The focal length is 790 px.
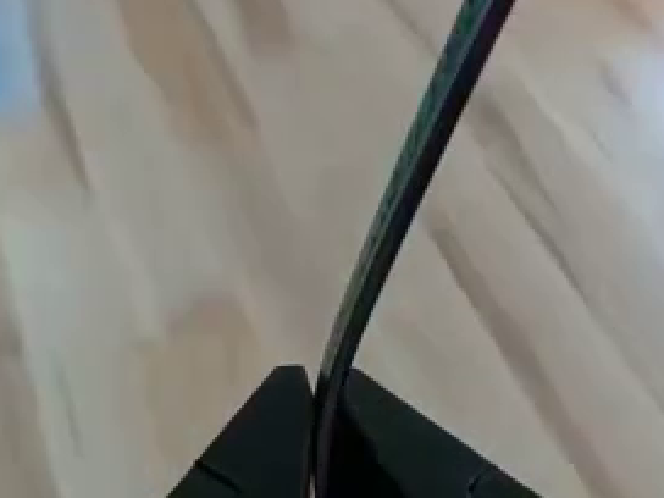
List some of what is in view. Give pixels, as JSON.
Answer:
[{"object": "slim blue-teal utensil", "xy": [421, 159]}]

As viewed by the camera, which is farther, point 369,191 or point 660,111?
point 660,111

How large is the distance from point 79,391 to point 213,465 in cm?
24.7

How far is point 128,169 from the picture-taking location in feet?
1.216

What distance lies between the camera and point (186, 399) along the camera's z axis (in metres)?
0.302

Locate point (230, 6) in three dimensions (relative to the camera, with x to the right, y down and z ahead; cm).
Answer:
(-5.7, -13.5, 44.3)

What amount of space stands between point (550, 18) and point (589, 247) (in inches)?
6.02

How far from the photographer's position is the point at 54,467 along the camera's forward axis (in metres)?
0.284

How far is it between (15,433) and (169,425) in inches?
2.31

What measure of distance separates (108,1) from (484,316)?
275 millimetres

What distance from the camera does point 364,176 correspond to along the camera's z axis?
37.2 cm

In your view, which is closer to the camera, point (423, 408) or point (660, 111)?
point (423, 408)

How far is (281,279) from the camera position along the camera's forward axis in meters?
0.337

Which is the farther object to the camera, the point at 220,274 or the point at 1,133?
the point at 1,133

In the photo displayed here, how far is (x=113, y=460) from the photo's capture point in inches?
11.27

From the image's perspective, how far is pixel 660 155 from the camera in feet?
1.262

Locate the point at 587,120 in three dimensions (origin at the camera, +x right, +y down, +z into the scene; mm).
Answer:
(121, -61, 397)

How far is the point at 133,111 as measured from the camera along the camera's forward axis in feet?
1.289
